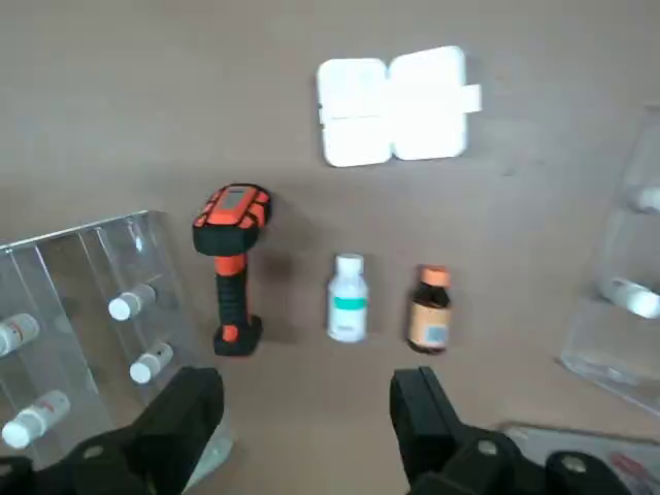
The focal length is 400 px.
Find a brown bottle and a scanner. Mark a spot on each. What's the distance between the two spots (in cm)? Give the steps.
Brown bottle: at (429, 319), depth ≈ 45.6 cm
Scanner: at (232, 293), depth ≈ 43.9 cm
Offset in the image plane ≈ 22.3 cm
Depth offset = 45.6 − 43.9 = 1.7 cm
Straight-line distance = √(offset in the image plane² + depth offset²) = √(22.3² + 1.7²) = 22.4 cm
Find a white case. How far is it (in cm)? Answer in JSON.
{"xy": [393, 110], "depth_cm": 43.3}
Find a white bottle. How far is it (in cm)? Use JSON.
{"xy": [349, 310], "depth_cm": 46.2}
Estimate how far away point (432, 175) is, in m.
0.459
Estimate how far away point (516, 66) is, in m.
0.425
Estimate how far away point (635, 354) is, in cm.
48.1
